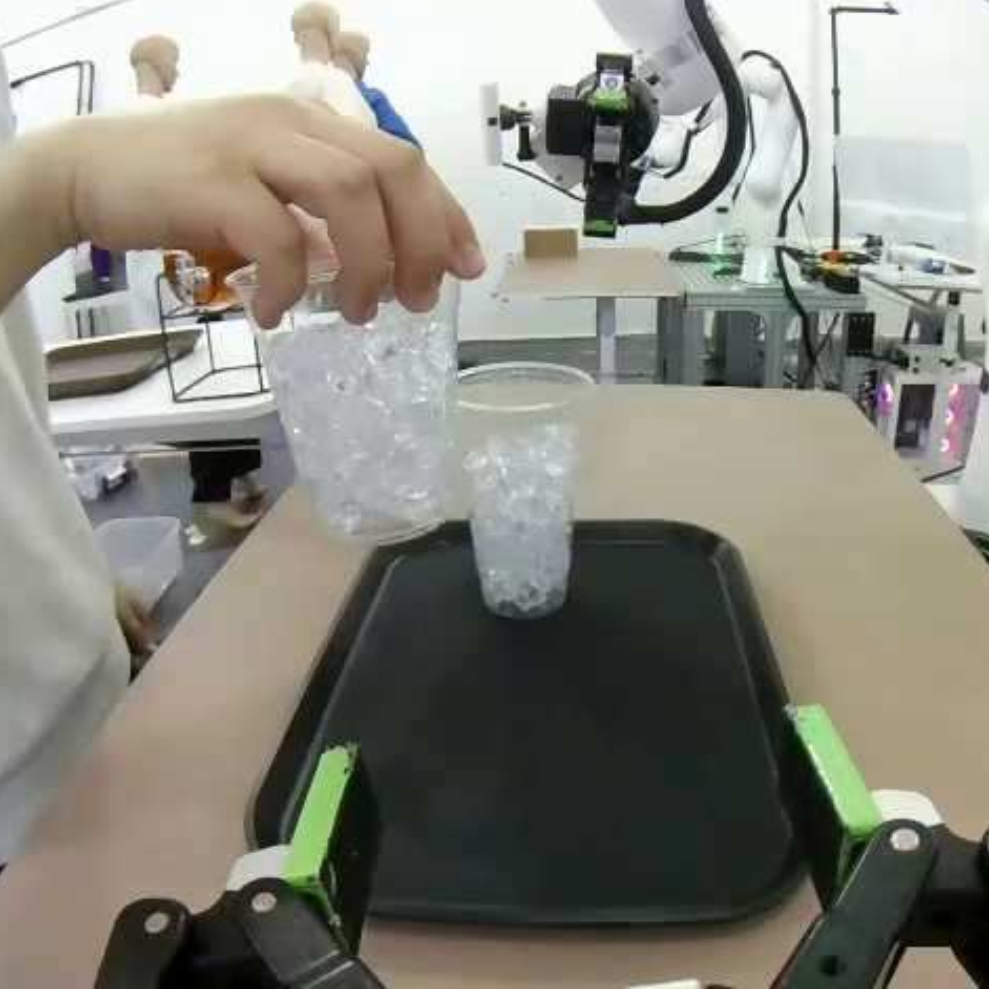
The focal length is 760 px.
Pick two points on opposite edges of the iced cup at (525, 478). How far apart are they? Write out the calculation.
Physical size: about 16.1 cm
Edge pixels: (525, 364), (525, 618)
Size in pixels = 618 - 364 = 254 px
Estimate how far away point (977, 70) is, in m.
3.40
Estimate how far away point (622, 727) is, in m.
0.39
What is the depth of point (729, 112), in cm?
61.9
